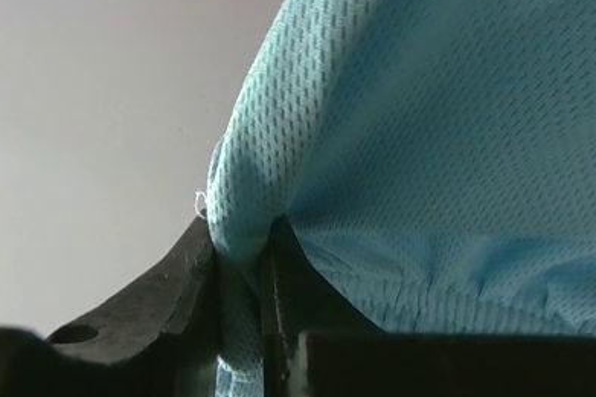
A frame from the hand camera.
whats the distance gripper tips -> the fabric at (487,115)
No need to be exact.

About 6 cm from the fabric at (487,115).

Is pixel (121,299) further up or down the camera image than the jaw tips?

In the camera image, pixel (121,299) appears further down.

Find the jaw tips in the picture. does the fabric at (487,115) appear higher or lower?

In the picture, the fabric at (487,115) appears higher than the jaw tips.

